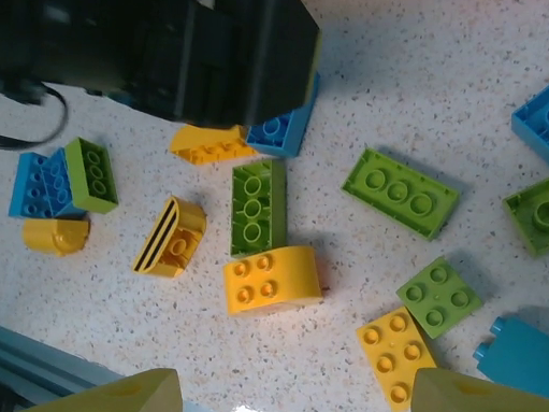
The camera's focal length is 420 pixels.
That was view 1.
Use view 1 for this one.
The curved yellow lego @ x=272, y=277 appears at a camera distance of 24cm.
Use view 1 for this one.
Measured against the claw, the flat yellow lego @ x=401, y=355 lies right.
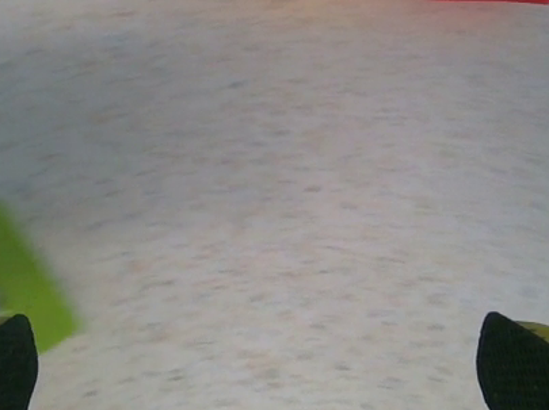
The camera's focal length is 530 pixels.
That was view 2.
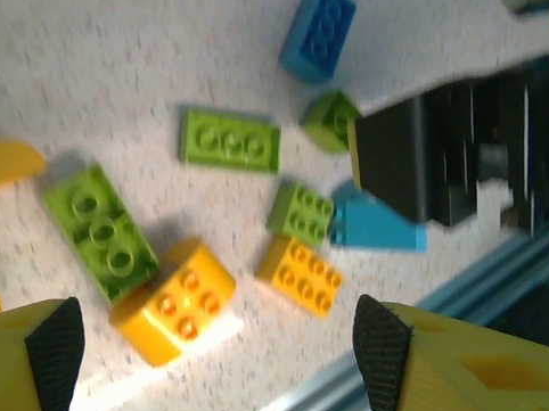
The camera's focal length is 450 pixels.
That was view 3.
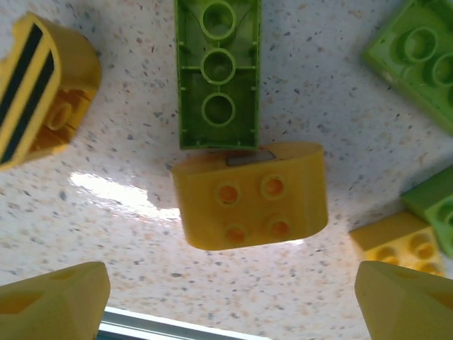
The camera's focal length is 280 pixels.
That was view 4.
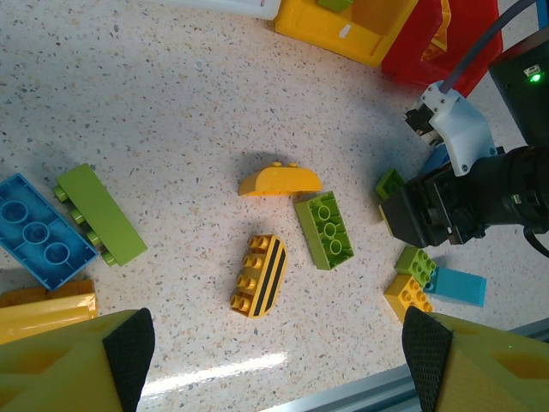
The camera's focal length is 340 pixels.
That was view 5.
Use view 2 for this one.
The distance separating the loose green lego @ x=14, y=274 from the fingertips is 15cm.
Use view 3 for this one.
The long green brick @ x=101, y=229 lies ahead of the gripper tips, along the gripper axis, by 11cm.
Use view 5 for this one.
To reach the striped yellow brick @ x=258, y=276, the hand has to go left.
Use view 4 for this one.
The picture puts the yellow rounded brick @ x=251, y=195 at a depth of 10cm.
